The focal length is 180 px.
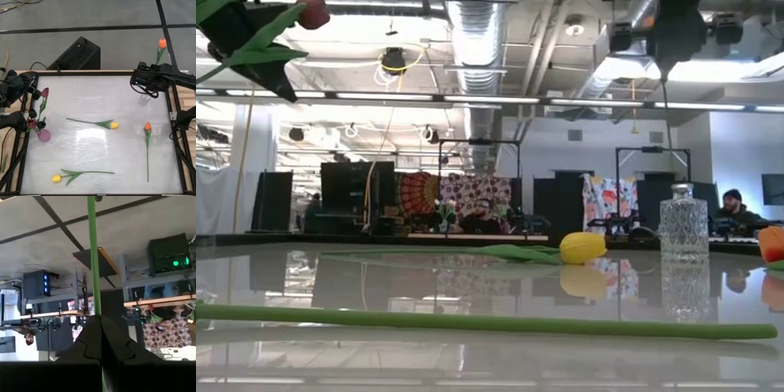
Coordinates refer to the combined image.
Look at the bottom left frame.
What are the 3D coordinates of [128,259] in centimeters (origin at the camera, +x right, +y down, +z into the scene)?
(52.6, -60.1, 312.0)

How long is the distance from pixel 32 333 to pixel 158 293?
2752mm

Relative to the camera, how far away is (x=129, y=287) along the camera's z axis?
2763mm

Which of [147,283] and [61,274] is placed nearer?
[147,283]

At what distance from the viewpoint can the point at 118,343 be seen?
71 millimetres

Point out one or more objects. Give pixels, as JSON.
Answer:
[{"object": "thin green stem", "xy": [93, 256]}]

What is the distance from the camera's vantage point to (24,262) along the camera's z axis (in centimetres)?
277.8

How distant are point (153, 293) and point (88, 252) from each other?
5.392 ft

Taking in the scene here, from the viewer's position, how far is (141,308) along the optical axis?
9.849 feet

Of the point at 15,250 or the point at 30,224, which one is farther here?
the point at 15,250

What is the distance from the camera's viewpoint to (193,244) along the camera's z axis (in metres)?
2.579

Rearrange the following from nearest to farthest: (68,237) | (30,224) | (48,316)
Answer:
(30,224) < (68,237) < (48,316)

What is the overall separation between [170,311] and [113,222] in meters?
2.002

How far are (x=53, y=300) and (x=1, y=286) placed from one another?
1355 millimetres

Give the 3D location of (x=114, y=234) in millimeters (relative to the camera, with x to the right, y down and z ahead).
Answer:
(202, -747, 2232)

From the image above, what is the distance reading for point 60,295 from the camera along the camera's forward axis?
319.8cm

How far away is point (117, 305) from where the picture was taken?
485.4 centimetres

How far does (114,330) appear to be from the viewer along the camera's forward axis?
84mm
